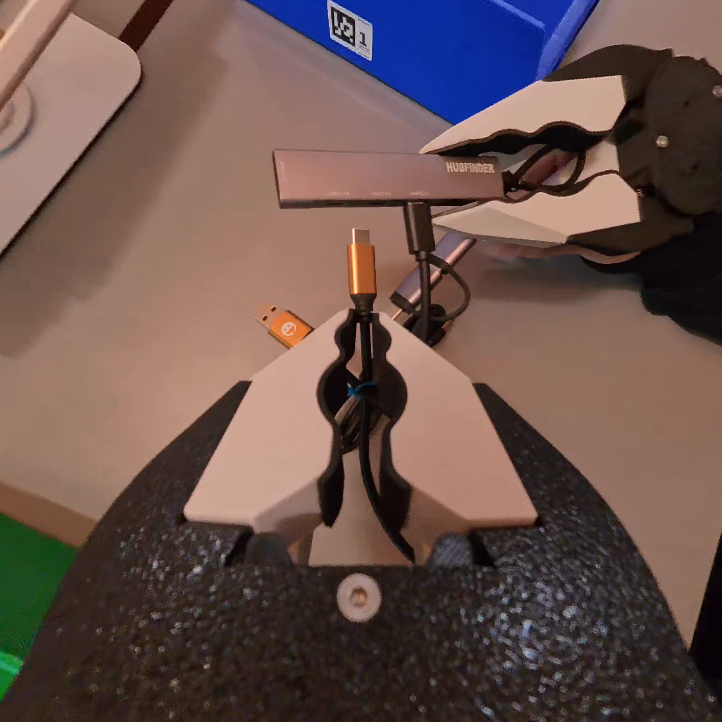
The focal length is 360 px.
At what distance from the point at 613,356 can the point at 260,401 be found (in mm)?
297

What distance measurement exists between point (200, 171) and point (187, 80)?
83mm

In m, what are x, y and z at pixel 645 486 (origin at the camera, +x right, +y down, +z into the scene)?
(0.214, 0.094, 0.272)

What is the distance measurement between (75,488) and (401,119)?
1.239 feet

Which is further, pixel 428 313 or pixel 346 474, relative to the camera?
pixel 346 474

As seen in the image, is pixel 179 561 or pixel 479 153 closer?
pixel 179 561

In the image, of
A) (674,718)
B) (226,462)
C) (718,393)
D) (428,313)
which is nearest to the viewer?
(674,718)

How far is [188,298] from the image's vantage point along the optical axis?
27.0 centimetres

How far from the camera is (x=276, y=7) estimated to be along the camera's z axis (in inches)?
11.47

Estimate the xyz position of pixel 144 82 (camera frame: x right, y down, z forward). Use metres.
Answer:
(-0.179, -0.230, 0.289)

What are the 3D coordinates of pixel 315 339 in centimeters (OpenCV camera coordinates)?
(-1.5, -0.7, 11.4)

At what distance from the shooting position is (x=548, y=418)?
274mm

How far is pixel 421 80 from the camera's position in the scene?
27.9 cm

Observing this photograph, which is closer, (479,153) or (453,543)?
(453,543)

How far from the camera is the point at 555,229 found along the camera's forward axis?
0.164 meters

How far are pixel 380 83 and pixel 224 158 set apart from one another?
149 millimetres

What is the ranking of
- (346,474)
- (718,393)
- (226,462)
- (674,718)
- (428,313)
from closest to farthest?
(674,718) < (226,462) < (428,313) < (346,474) < (718,393)

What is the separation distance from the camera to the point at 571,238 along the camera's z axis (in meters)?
0.166

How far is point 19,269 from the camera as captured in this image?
0.868 ft

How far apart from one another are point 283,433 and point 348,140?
0.293 meters

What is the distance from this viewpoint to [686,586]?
0.264 m

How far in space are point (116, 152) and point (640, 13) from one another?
1.595 feet

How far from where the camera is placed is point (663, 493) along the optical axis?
0.272 m
